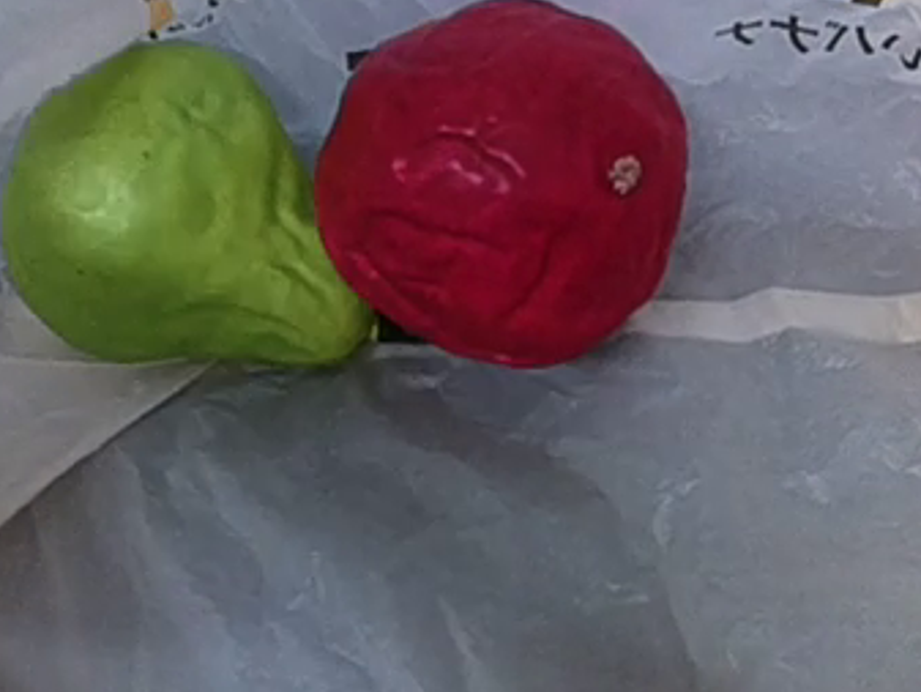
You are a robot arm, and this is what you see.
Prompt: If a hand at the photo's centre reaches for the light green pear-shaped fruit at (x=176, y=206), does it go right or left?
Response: left

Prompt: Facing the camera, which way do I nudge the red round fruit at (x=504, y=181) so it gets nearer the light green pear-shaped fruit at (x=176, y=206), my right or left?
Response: right

